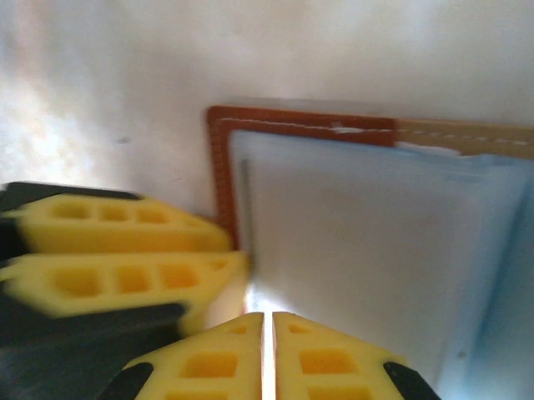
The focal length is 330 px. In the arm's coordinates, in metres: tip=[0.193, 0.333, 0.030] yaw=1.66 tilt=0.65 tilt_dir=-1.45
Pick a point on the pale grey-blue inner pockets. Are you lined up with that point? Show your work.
Pale grey-blue inner pockets: pixel (359, 249)
Where the gripper would land if lowered straight down: (299, 295)
Offset right in the image ≈ 0.016 m
Offset up in the image ≈ 0.024 m
Image right, in the arm's axes = (cos(yaw), sin(yaw)) = (cos(1.66), sin(1.66)) = (-0.089, 0.996)
Image up, in the arm's axes = (-sin(yaw), cos(yaw)) = (-0.996, -0.089)
Move = offset right × image right + offset up × image up = 0.016 × (-0.089, 0.996) + 0.024 × (-0.996, -0.089) = (-0.025, 0.014) m
Goal = tip + move = (0.193, 0.333) + (-0.025, 0.014) = (0.168, 0.347) m
Distance to move = √((-0.025)² + 0.014²) = 0.029 m
Lined up (within 0.02 m)? 0.029 ≥ 0.02, so no
